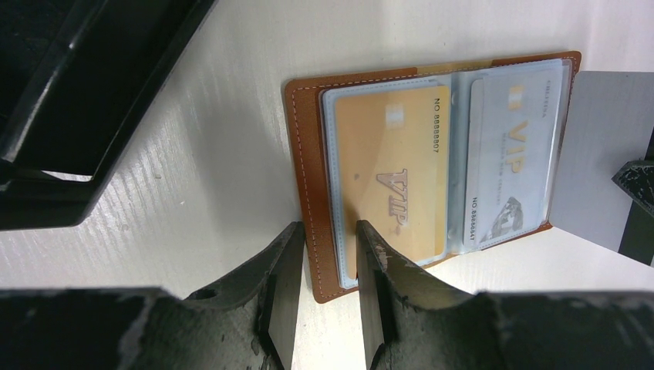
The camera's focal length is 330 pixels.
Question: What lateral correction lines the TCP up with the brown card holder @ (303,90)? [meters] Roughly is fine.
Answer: left by 0.01m

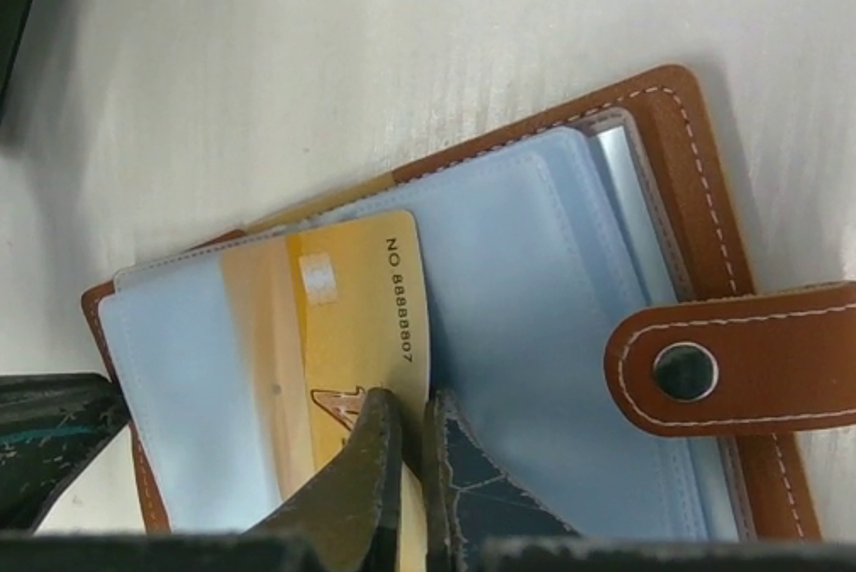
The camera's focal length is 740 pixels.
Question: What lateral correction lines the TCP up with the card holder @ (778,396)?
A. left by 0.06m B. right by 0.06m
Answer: B. right by 0.06m

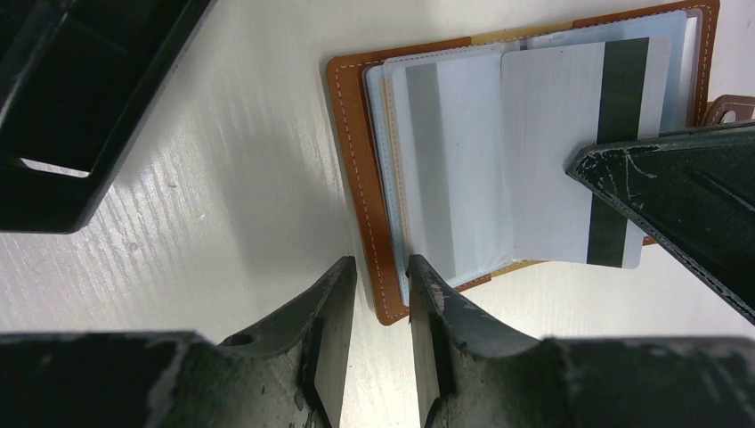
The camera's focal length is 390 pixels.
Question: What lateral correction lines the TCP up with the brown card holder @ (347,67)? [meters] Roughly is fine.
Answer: left by 0.01m

